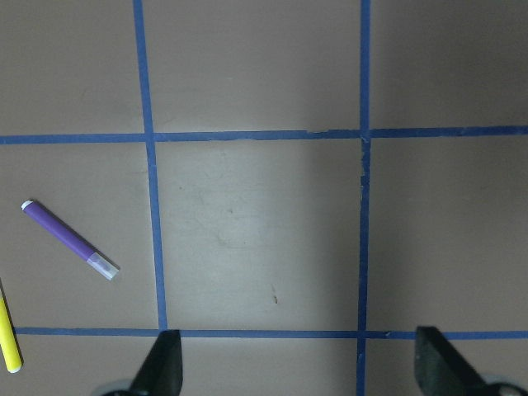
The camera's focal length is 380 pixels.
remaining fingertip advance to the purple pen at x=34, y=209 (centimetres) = 28.3
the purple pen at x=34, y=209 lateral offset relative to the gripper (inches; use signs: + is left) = +11.1
